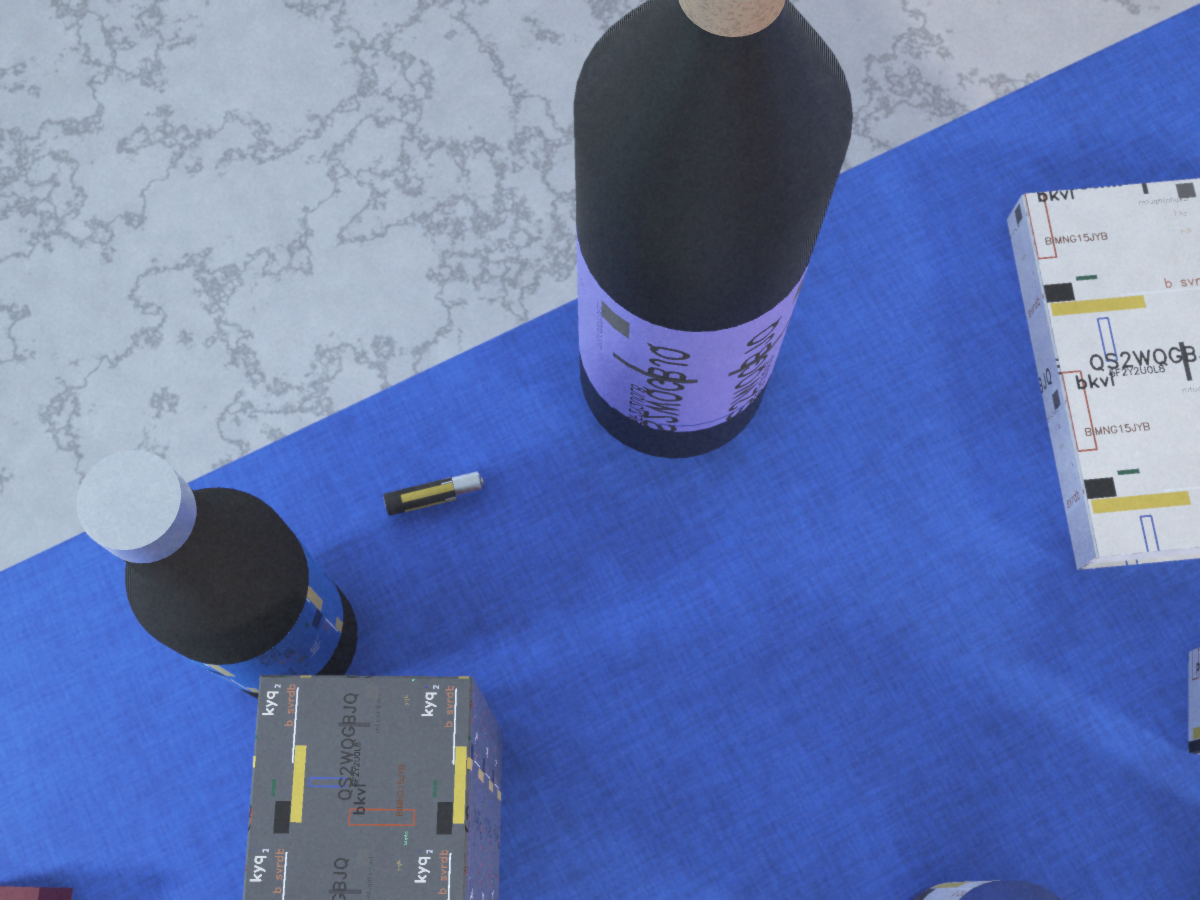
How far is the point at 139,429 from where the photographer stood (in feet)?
4.948

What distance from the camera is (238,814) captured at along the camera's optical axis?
0.612 m

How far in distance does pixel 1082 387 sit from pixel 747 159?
0.947 feet

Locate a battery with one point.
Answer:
(433,493)

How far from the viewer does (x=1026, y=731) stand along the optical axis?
2.046 feet

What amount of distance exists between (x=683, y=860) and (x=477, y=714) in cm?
16.6

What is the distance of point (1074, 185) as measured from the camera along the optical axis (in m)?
0.702

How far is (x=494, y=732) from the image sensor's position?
0.570 m

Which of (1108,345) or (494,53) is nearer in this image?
(1108,345)

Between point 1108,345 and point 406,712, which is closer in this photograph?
point 406,712

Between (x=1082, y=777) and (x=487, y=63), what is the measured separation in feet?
4.020

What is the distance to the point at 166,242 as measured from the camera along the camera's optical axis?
1.572 meters

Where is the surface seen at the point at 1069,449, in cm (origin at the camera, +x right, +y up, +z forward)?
(21.0, 0.0, 64.1)

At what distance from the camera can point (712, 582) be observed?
643 millimetres

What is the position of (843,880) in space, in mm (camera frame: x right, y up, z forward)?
(103, -182, 605)

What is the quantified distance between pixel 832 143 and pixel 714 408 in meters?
0.179

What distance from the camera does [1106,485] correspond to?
2.065ft

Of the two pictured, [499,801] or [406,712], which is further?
[499,801]
